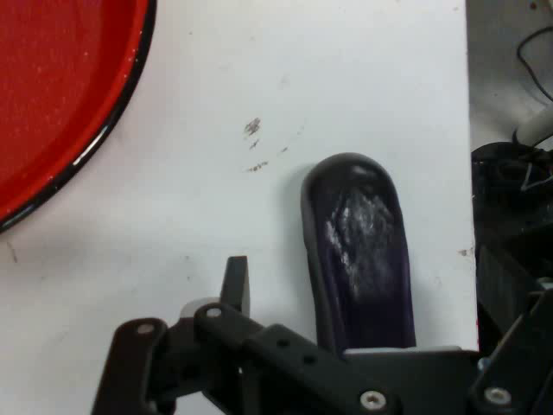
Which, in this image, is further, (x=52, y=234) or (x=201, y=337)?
(x=52, y=234)

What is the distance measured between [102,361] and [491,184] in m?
0.852

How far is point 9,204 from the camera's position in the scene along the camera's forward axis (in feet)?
0.667

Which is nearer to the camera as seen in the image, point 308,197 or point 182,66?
point 308,197

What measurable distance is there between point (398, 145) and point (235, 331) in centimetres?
16.8

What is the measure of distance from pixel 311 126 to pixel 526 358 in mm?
177

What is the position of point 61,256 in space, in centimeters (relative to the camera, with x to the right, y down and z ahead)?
(-9.6, 2.2, 23.5)

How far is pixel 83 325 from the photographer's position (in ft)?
0.751

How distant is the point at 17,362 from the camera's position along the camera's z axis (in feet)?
0.728

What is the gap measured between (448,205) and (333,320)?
9.2 centimetres

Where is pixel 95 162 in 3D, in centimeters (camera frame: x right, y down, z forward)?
(-8.5, -2.1, 24.7)

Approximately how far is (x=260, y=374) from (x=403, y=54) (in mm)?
212

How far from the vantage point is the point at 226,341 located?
12.3cm

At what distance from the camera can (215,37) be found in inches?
10.56

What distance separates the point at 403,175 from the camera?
0.261m

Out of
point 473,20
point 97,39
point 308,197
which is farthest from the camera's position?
point 473,20

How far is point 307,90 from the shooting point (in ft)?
0.874

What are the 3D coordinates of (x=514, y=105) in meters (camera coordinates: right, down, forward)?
(0.473, -0.201, 1.051)

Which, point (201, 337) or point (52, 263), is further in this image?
point (52, 263)

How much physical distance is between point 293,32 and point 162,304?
0.152 meters

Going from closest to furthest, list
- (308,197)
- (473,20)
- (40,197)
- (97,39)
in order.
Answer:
(40,197) → (308,197) → (97,39) → (473,20)

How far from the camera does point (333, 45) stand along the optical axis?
10.78 inches

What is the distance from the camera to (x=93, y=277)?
0.234 m
